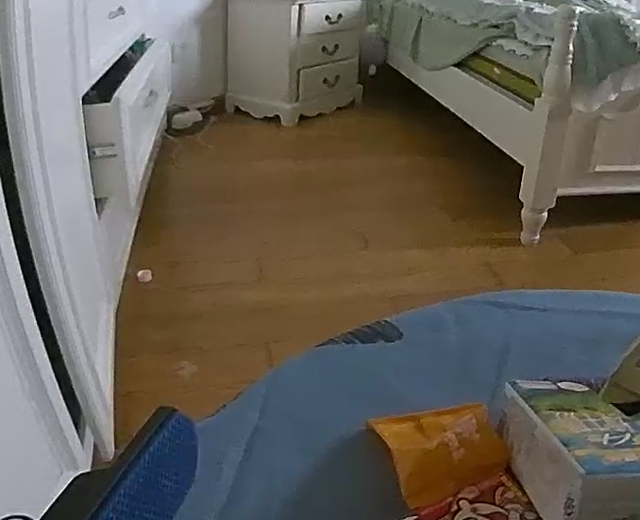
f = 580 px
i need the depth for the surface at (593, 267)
1.56 m

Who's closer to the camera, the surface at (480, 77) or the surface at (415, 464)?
the surface at (415, 464)

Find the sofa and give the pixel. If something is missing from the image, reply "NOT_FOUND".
NOT_FOUND

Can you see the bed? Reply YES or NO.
YES

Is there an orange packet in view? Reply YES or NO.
YES

